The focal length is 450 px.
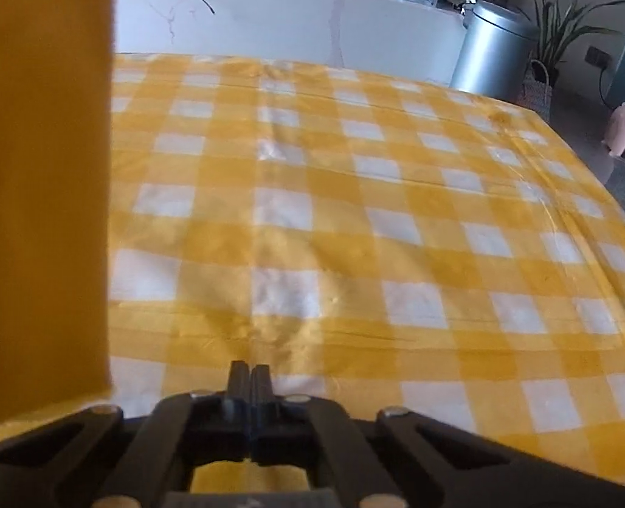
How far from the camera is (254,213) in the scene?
232 millimetres

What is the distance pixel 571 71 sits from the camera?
1.838 meters

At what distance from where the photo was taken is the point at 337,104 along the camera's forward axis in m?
0.352

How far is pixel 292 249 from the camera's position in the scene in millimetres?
219

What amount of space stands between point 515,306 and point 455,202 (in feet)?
0.274

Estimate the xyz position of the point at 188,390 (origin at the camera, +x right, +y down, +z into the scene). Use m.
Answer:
(-0.044, 0.049, 0.155)

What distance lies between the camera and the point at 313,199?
25.0 centimetres

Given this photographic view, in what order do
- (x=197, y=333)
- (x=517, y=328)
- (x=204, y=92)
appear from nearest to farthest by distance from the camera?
(x=197, y=333) → (x=517, y=328) → (x=204, y=92)

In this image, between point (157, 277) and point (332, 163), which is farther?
point (332, 163)

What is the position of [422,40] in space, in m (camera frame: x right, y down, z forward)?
(0.412, -0.754, 1.470)

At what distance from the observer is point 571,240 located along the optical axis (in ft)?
0.926

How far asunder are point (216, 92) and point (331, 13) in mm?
1259

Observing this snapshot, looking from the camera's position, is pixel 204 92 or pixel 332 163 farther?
pixel 204 92

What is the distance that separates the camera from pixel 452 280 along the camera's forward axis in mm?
227

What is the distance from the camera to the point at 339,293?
205mm

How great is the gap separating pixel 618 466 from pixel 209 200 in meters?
0.248

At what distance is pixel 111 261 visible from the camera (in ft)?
0.627

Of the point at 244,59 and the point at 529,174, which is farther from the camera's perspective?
the point at 244,59

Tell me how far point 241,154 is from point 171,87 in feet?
0.352

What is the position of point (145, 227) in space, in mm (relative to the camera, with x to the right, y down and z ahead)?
(-80, -13, 210)

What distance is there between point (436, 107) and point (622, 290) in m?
0.226

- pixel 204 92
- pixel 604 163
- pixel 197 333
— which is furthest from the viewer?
pixel 604 163

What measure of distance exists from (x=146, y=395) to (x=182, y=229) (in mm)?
90
